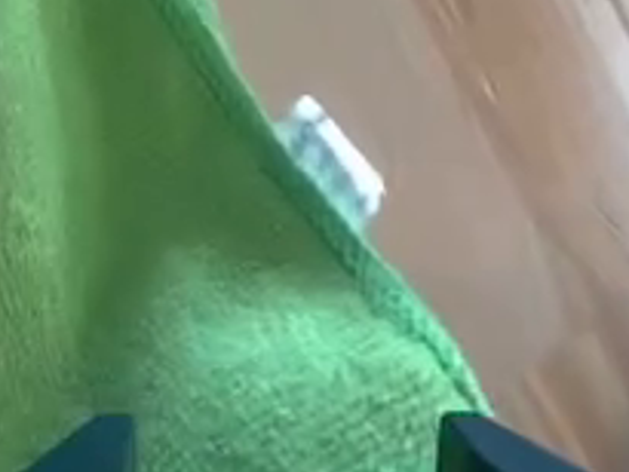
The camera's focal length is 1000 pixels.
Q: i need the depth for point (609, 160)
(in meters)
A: 0.206 m
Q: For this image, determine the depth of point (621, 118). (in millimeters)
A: 210 mm
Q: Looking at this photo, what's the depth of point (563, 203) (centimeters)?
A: 19.8 cm
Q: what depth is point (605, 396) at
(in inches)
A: 7.6 in
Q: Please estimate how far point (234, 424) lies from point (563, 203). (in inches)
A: 3.4 in
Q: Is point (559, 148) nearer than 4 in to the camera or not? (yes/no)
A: no
